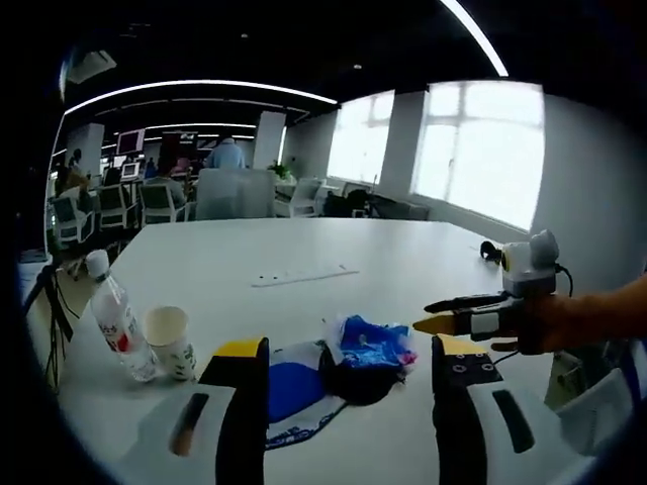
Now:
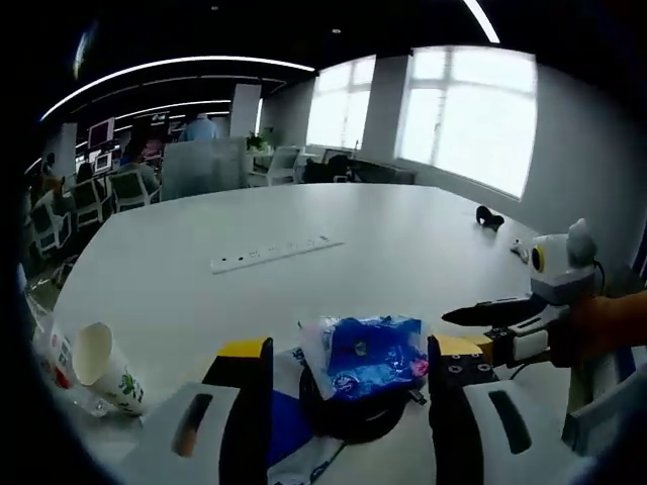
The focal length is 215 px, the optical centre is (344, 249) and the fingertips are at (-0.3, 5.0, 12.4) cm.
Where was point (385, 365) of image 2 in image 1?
[379, 353]
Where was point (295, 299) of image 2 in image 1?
[317, 310]
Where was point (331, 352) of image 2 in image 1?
[343, 335]
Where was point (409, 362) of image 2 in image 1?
[397, 354]
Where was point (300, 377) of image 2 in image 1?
[320, 356]
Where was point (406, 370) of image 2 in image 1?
[395, 358]
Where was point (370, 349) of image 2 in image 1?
[369, 340]
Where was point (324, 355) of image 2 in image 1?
[338, 336]
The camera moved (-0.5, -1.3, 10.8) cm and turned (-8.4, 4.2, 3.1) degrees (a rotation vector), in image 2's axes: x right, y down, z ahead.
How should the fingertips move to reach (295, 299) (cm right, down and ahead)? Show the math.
In image 1: (317, 310)
Lens distortion: small
Corrected for the turn = (317, 310) rotated by (8.4, -4.2, -3.1) degrees = (304, 279)
Parallax in y = 279 − 299 = -20 px
Pixels from centre = 279 − 249 = 30 px
Depth = (focal length × move down − pixels from centre × move ahead) ÷ parallax = (215 × (-1.3) − 30 × 10.8) ÷ (-20) = (-279.5 − 324) ÷ (-20) = -603.5 ÷ (-20) = 30.2 cm
Right of the camera ≈ -7.1 cm
Down from the camera ≈ 7.3 cm
From the fingertips = (right, down, depth) − fingertips = (-7.1, 7.3, 30.2) − (-0.3, 5.0, 12.4) = (-6.8, 2.3, 17.8) cm
Would the fingertips close on that exact spot? no
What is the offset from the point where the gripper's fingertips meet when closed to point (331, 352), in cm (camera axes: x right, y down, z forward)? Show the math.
In image 1: (343, 335)
Lens distortion: small
Corrected for the turn = (343, 335) rotated by (8.4, -4.2, -3.1) degrees = (331, 301)
Parallax in y = 301 − 352 = -51 px
Pixels from centre = 301 − 249 = 52 px
Depth = (focal length × move down − pixels from centre × move ahead) ÷ parallax = (215 × (-1.3) − 52 × 10.8) ÷ (-51) = (-279.5 − 561.6) ÷ (-51) = -841.1 ÷ (-51) = 16.5 cm
Right of the camera ≈ -1.1 cm
Down from the camera ≈ 8.6 cm
From the fingertips = (right, down, depth) − fingertips = (-1.1, 8.6, 16.5) − (-0.3, 5.0, 12.4) = (-0.8, 3.6, 4.1) cm
Would the fingertips close on that exact spot? no
